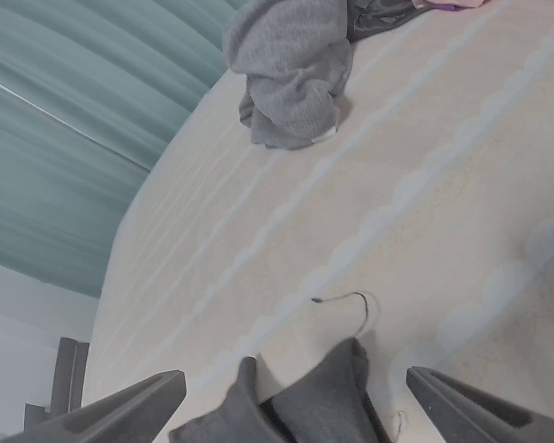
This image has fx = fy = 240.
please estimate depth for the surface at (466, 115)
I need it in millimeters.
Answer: 129 mm
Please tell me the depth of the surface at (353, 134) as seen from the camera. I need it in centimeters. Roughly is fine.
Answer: 20 cm
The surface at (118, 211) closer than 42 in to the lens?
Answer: no
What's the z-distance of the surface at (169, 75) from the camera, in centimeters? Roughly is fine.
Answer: 116 cm
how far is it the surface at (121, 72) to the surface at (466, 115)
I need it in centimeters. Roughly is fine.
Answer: 152 cm
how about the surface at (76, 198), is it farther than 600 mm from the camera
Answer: yes
